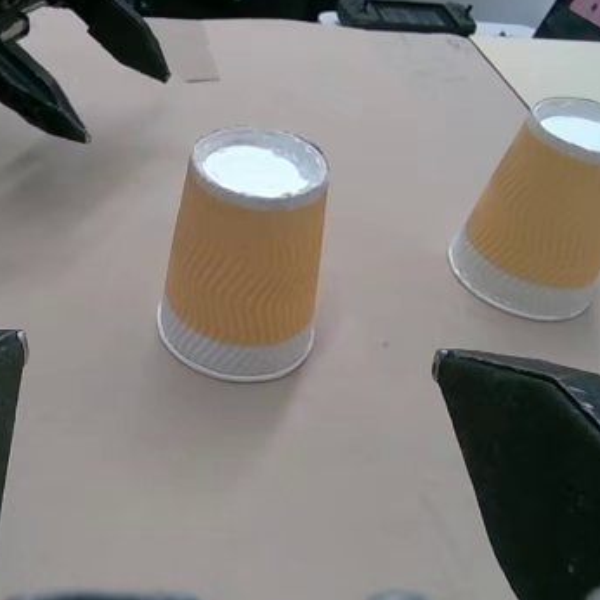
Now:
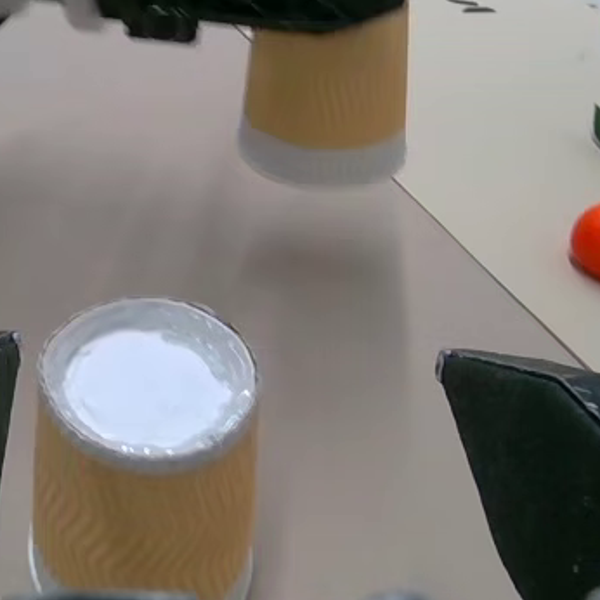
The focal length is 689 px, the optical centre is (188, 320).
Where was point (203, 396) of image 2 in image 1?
hidden
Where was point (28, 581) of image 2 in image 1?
out of view
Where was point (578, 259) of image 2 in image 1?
out of view
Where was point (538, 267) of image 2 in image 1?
out of view
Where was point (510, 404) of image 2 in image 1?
on the gripper
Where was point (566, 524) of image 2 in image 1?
on the gripper
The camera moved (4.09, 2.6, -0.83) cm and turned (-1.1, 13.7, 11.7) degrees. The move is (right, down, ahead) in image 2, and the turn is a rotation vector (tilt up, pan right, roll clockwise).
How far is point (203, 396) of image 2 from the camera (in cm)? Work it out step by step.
Same point in image 1: hidden, so can't triangulate
Depth ~ 16.7 cm
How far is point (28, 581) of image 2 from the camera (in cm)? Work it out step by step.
Same point in image 1: out of view, so can't triangulate
Depth ~ 20.9 cm
